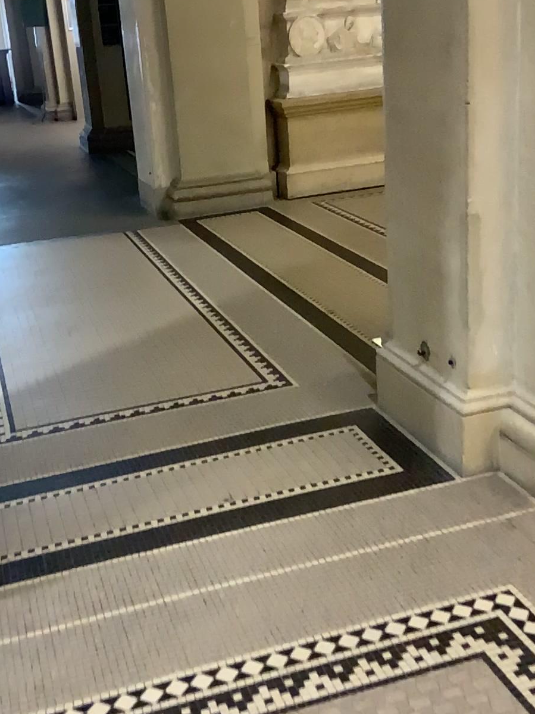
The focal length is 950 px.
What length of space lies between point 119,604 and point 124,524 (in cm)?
42

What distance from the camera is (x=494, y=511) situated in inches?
113

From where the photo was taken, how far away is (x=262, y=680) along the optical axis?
2250mm

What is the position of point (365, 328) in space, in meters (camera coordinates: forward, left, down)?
(4.54, -0.46, -0.14)

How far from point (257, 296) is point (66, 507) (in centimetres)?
211

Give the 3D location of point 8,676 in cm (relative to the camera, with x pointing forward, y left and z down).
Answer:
(231, 62, 77)

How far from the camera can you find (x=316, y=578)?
2622mm

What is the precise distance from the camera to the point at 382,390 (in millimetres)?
3545

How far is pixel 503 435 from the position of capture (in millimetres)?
3012

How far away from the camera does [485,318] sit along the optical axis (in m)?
3.00

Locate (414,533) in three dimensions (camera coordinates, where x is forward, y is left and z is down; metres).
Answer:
(2.80, -0.42, 0.51)

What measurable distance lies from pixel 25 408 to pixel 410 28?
2.10 meters

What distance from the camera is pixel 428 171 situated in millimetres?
2942

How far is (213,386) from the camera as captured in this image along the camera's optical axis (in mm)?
3945

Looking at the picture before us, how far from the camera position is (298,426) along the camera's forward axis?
11.6 ft
